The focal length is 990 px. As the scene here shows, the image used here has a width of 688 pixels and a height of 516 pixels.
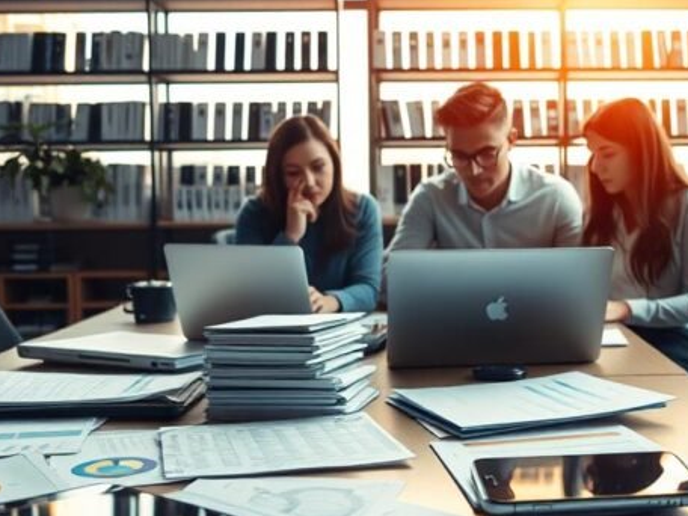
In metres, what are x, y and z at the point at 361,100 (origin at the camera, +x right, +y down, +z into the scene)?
(0.09, -0.82, 5.14)

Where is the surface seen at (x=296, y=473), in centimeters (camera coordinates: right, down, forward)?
(-5, 23, 107)

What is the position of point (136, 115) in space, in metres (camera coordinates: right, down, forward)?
(-1.01, -0.71, 5.02)

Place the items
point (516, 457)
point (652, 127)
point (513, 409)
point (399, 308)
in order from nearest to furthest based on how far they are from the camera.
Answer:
point (516, 457) → point (513, 409) → point (399, 308) → point (652, 127)

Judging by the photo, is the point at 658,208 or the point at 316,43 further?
the point at 316,43

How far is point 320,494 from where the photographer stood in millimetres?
990

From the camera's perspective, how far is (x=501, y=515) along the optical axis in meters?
0.89

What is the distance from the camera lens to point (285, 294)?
5.77ft

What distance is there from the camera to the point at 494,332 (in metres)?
1.61

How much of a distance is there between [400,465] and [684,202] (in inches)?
61.9

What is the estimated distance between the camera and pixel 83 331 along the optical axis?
2.13 meters

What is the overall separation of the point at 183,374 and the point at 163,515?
0.76 m

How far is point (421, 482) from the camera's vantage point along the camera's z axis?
1.03 meters

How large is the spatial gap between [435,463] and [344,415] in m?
0.25

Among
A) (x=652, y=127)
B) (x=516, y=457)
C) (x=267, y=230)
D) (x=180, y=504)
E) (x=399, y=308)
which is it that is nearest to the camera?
(x=180, y=504)

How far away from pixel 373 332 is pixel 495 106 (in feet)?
2.65

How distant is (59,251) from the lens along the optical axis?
211 inches

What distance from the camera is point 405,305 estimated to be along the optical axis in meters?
1.62

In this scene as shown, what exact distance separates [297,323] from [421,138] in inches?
146

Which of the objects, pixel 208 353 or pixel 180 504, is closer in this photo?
pixel 180 504

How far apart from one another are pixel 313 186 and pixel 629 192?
0.85m

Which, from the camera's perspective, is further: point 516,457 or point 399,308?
point 399,308

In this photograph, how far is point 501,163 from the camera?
101 inches
